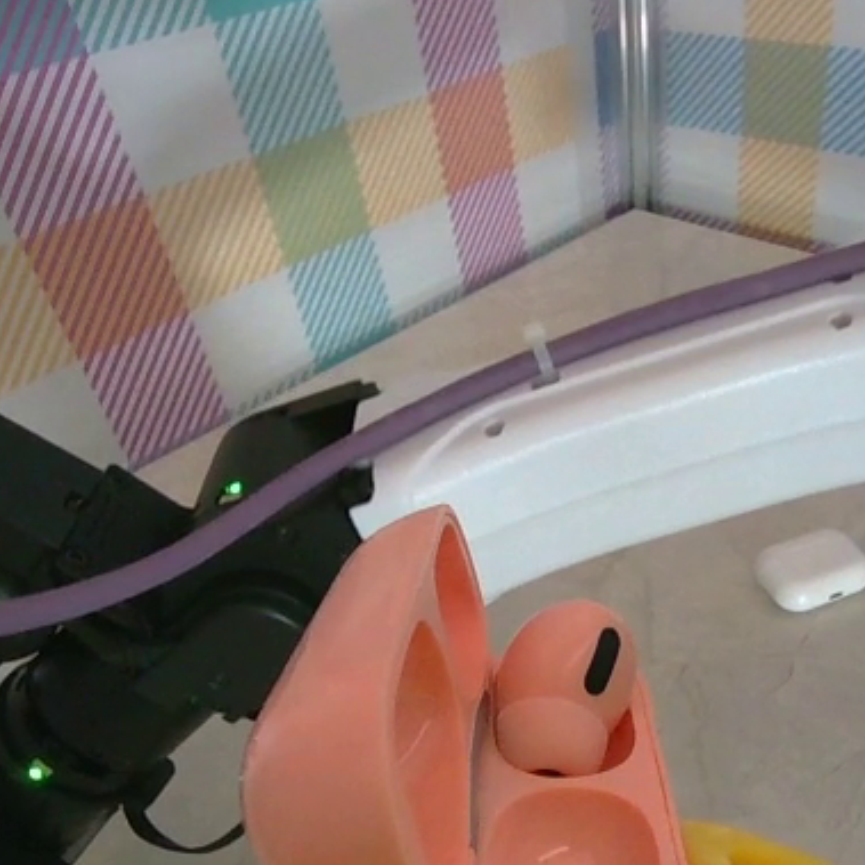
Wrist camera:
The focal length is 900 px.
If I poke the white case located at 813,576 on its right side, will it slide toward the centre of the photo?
yes
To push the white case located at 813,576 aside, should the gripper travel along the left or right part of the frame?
right
